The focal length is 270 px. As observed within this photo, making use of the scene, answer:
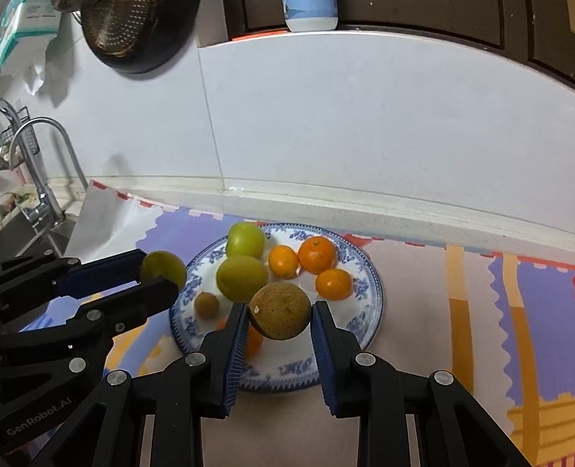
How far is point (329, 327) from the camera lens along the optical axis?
9.5 centimetres

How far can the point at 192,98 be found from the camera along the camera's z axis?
11.81 inches

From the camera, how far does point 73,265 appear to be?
0.377 feet

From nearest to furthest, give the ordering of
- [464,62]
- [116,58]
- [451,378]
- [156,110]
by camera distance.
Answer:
[451,378], [464,62], [116,58], [156,110]

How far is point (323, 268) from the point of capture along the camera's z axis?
0.280 meters

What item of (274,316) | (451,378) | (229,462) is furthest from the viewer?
(229,462)

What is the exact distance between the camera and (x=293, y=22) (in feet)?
0.720

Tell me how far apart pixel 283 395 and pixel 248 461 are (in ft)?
0.212

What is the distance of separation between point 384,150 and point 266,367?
0.248m

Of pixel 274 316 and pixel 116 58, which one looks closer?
pixel 274 316

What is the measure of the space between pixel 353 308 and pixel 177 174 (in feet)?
1.070

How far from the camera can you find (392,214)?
0.989 feet

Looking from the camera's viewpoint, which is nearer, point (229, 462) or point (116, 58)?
point (229, 462)

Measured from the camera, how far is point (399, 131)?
9.89 inches

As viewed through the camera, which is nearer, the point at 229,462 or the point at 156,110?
the point at 229,462

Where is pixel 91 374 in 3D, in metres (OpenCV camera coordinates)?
(-0.066, 0.048, 0.063)

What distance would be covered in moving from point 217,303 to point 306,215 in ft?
0.527

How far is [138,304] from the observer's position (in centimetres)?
10.6

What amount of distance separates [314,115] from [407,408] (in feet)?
0.915

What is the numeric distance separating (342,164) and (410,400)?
0.273 m

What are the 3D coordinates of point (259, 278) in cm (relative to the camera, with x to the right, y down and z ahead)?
(-2.6, 4.3, 25.1)

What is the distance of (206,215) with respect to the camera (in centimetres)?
38.9

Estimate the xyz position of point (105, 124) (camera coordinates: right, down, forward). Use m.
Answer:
(-0.327, -0.199, 0.371)
